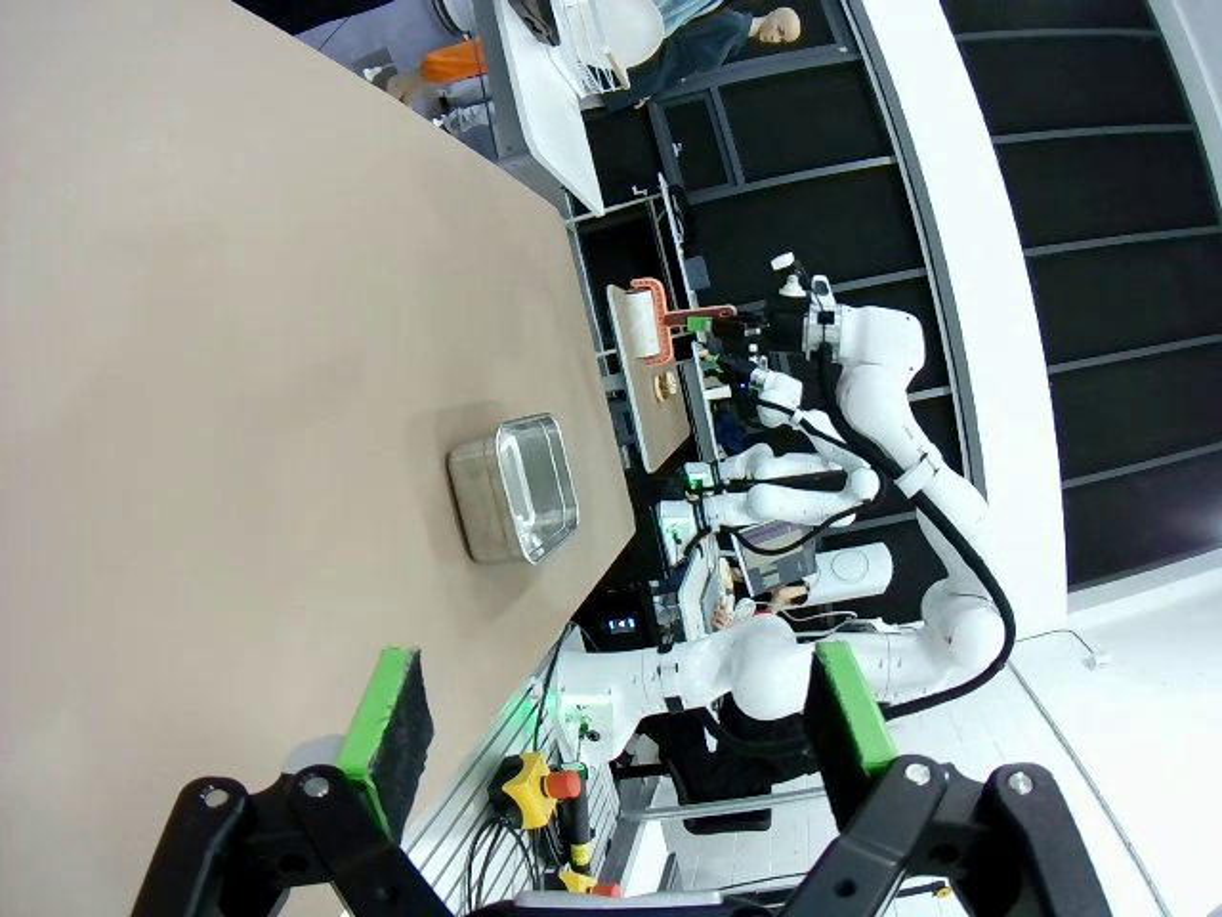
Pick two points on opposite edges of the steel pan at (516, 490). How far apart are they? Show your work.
True size ≈ 11.6 cm
Edge pixels: (498, 429), (531, 565)
Apparent size = √((531 - 498)² + (565 - 429)²) = 140 px
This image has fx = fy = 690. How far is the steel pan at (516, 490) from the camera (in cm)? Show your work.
Depth = focal length × true size / apparent size = 690 × 11.6 / 140 = 57.2 cm
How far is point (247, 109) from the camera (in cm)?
38.0
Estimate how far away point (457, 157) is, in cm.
74.0
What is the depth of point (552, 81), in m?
1.358
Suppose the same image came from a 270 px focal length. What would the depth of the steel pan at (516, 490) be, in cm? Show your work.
Depth = focal length × true size / apparent size = 270 × 11.6 / 140 = 22.4 cm
